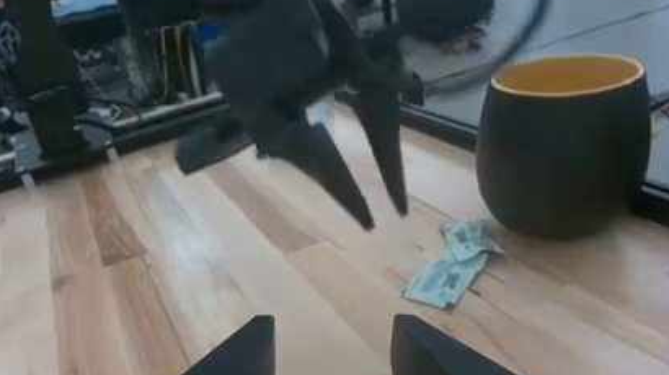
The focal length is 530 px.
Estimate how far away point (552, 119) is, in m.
0.31
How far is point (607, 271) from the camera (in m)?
0.33
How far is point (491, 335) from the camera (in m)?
0.30
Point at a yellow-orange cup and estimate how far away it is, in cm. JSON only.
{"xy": [562, 134], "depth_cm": 31.1}
